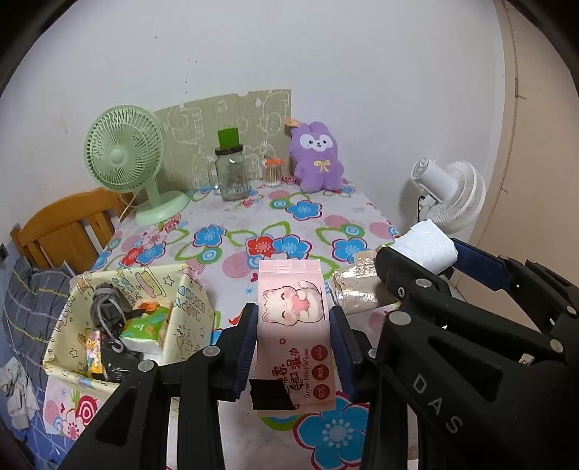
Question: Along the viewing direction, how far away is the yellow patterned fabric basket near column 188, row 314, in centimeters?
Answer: 20.3

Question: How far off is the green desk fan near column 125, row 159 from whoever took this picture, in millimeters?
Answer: 347

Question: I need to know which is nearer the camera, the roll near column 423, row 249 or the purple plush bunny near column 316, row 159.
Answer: roll

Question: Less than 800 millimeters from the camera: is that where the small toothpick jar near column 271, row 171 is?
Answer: yes

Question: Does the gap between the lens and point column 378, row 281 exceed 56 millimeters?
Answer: yes

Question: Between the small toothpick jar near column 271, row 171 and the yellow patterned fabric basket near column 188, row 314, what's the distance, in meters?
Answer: 0.491

